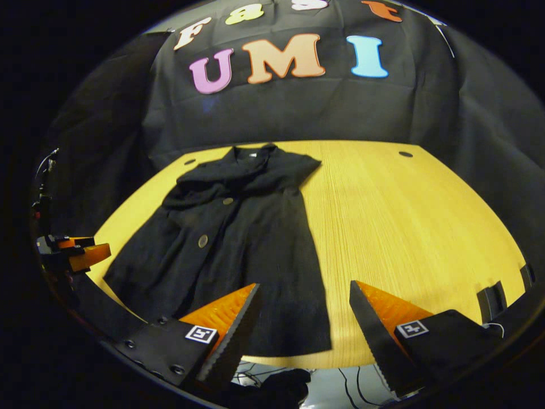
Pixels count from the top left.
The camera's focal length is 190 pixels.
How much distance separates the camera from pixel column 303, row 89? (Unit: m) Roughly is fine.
0.71 metres
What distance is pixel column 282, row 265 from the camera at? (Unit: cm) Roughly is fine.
23 centimetres
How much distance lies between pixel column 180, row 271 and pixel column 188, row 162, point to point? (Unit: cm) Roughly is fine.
63 centimetres
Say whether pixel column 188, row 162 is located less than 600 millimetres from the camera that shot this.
No
